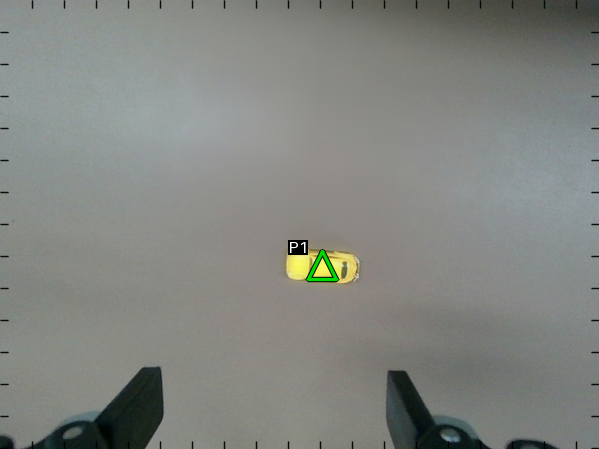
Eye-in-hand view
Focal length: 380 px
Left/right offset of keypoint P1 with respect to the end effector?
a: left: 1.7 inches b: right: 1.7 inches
b
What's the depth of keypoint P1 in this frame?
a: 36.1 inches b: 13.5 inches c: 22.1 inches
c
